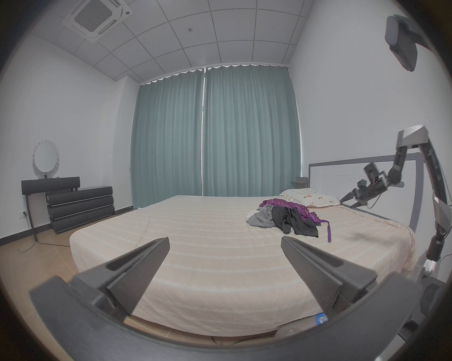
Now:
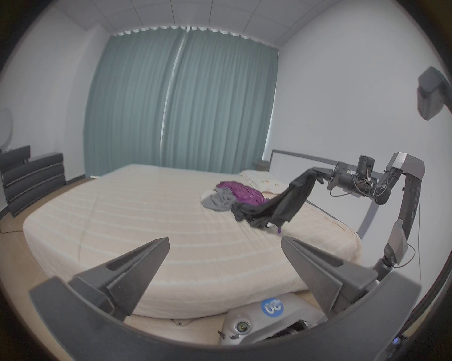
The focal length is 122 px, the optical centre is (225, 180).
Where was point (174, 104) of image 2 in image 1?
[209, 139]
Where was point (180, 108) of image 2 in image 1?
[215, 141]
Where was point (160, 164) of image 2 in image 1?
[203, 193]
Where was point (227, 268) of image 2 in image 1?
[278, 275]
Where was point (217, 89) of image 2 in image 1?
[245, 119]
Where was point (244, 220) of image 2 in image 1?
[292, 233]
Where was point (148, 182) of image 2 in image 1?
[195, 208]
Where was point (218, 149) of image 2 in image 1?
[255, 173]
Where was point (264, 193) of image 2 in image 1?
[308, 207]
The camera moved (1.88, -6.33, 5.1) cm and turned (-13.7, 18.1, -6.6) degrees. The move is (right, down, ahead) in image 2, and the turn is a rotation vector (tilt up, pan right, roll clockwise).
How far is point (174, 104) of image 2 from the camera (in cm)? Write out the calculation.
Match in image 1: (209, 139)
Lens distortion: too large to triangulate
Depth ≈ 156.1 cm
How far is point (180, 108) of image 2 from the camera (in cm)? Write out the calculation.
Match in image 1: (215, 141)
Lens distortion: too large to triangulate
Depth ≈ 159.9 cm
